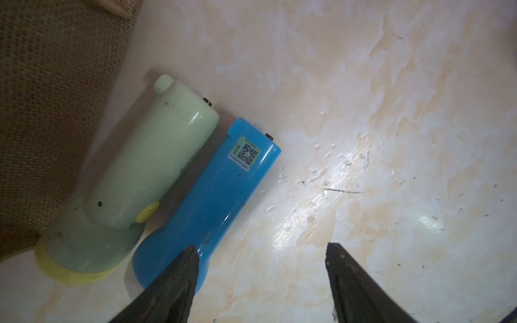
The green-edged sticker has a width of 15 millimeters.
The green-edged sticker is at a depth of 107 millimeters.
